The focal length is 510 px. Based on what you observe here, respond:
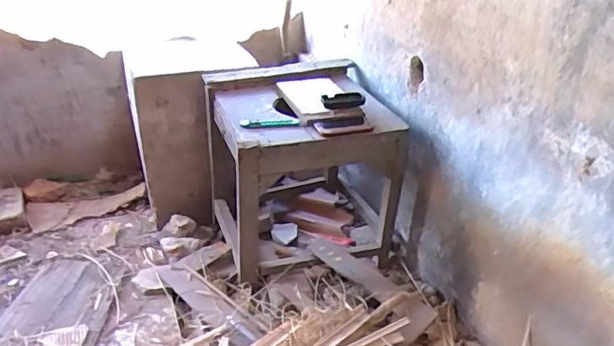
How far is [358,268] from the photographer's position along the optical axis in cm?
145.1

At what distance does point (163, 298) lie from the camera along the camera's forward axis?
1.322 m

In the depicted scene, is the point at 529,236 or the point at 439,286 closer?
the point at 529,236

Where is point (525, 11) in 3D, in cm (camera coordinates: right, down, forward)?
(38.5, -28.4, 90.2)

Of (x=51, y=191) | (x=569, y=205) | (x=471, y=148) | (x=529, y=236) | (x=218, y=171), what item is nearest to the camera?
(x=569, y=205)

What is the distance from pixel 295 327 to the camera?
3.822 feet

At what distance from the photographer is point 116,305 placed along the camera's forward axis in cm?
129.2

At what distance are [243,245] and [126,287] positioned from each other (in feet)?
1.190

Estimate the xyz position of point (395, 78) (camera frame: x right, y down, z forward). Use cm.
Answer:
(23.7, -25.0, 136.6)

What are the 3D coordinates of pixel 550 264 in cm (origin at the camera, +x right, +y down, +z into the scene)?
(46.5, 17.5, 98.0)

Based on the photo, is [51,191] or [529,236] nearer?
[529,236]

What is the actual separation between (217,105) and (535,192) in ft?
2.790

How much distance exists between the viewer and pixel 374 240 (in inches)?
56.37

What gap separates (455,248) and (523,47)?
54.6cm

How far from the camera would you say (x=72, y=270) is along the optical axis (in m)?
1.435

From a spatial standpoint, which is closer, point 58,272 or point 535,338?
point 535,338

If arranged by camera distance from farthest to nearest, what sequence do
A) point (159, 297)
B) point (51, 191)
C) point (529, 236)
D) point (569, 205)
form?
point (51, 191)
point (159, 297)
point (529, 236)
point (569, 205)

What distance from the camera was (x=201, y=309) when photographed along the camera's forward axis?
49.75 inches

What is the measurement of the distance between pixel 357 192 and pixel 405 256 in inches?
11.63

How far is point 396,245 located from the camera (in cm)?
147.8

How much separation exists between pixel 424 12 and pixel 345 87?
1.374 feet

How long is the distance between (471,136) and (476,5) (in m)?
0.273

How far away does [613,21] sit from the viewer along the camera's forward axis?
76.4 cm
